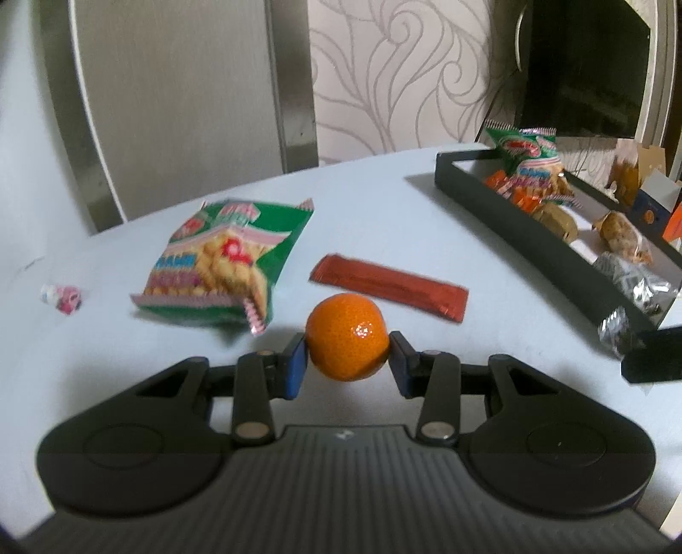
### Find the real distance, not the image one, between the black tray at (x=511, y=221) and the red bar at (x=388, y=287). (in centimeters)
14.1 centimetres

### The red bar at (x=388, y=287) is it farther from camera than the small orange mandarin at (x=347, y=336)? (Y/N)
Y

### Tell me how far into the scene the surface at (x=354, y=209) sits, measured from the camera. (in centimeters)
33.1 centimetres

